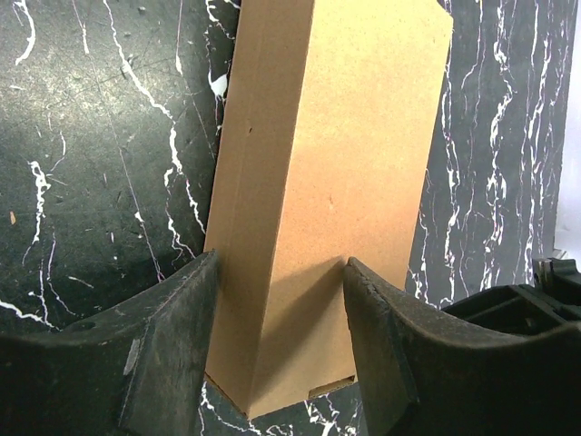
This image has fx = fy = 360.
Q: Along the viewing direction, how far away is pixel (558, 191)? Write numbers in words.
A: Fifty-three centimetres
Q: If you measured from the camera, would pixel (77, 183) or pixel (224, 407) be closer?
A: Pixel (77, 183)
Q: Depth comparison between pixel (428, 22) and pixel (206, 287): which is farther?
A: Pixel (428, 22)
Q: i need the depth for pixel (160, 173)
Write numbers in words.
A: Fourteen centimetres
